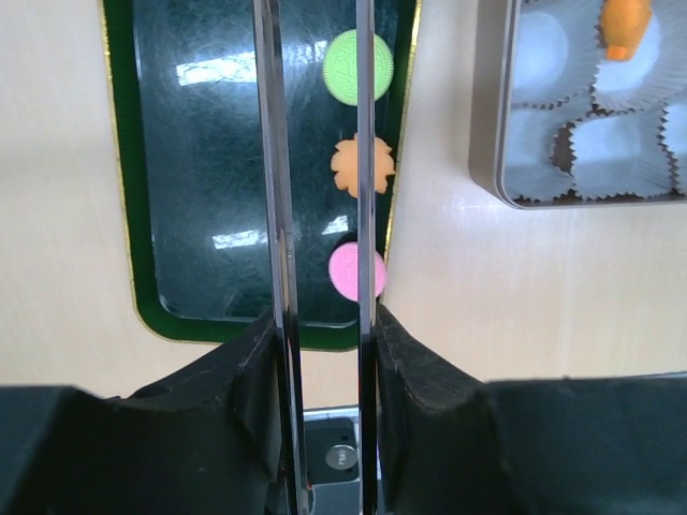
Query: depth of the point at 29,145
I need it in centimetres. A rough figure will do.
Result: 28 centimetres
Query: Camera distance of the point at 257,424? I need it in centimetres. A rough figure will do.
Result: 10 centimetres
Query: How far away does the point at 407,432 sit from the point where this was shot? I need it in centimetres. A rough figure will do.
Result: 7 centimetres
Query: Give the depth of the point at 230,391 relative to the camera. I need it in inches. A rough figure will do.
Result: 3 inches
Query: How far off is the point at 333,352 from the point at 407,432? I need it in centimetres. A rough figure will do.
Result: 26 centimetres
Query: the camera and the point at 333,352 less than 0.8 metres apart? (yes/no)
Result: yes
